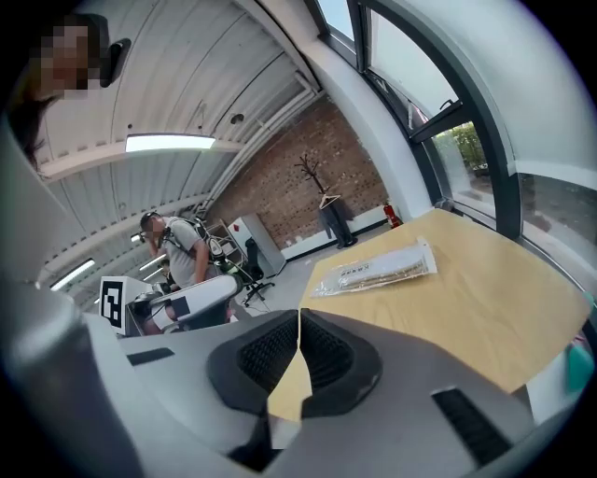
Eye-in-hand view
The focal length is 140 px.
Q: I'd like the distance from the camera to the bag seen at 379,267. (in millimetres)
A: Approximately 337 mm
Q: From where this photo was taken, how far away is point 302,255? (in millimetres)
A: Approximately 3400 mm
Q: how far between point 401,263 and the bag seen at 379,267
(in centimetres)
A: Approximately 6 cm
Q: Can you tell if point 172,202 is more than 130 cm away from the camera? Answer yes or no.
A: Yes
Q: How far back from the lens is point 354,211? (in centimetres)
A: Approximately 254 cm
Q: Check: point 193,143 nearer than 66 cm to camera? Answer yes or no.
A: No
